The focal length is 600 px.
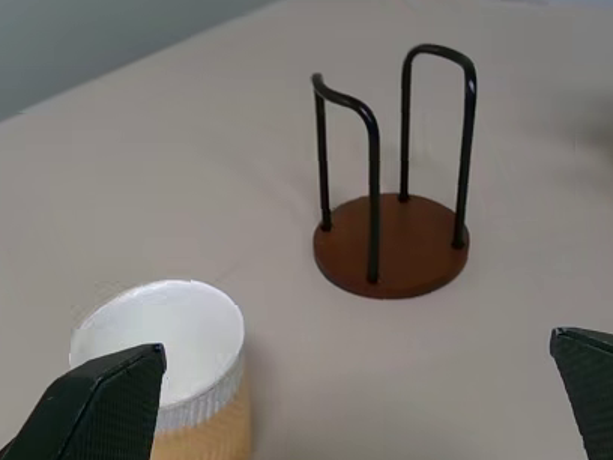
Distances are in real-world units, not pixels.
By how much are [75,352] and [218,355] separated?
59 millimetres

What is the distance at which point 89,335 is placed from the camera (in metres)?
0.244

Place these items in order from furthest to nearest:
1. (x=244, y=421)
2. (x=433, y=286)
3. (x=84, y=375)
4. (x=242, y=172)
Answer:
(x=242, y=172)
(x=433, y=286)
(x=244, y=421)
(x=84, y=375)

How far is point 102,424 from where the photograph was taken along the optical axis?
2.89 inches

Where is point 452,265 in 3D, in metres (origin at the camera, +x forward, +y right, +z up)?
(0.365, 0.089, -0.022)

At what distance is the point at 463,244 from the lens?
14.80 inches

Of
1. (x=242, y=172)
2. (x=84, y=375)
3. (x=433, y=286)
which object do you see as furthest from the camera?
(x=242, y=172)

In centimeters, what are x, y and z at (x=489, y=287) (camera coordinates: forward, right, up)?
(35.7, 10.9, -3.5)

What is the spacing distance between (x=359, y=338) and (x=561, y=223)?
16.6 cm

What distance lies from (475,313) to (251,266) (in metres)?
0.143

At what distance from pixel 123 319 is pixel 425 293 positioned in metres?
0.183

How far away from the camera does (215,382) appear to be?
211 mm

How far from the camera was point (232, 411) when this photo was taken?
233mm

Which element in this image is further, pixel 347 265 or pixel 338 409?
pixel 347 265

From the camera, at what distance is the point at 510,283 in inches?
14.13

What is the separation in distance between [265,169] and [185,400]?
0.292m

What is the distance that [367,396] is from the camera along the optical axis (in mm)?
302

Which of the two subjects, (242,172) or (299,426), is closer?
(299,426)

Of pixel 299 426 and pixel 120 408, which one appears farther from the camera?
pixel 299 426

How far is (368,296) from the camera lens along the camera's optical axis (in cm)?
35.7

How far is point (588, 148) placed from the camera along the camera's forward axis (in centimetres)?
46.5

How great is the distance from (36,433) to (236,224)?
1.176 feet

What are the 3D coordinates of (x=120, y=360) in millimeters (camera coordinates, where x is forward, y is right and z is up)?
(88, -28, -20)
